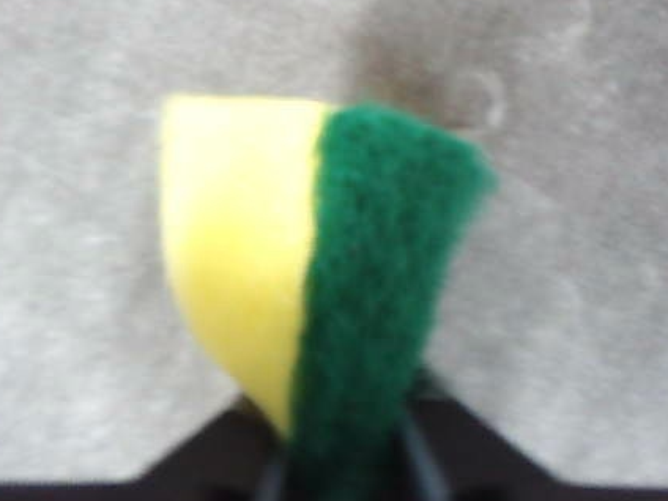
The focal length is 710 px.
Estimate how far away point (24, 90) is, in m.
0.142
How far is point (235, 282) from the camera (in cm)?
10.2
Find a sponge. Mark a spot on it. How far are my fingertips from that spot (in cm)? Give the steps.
Where the fingertips would meet: at (342, 347), depth ≈ 13.4 cm
Sponge: at (315, 216), depth ≈ 10.0 cm
Ahead = object depth - fingertip depth = 10.0 - 13.4 = -3.4 cm
Right of the fingertips ≈ -0.4 cm
Down from the fingertips ≈ -2.5 cm
Straight-line distance = √(ahead² + right² + down²) = √((-3.4)² + (-0.4)² + (-2.5)²) = 4.2 cm
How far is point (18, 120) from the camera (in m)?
0.143
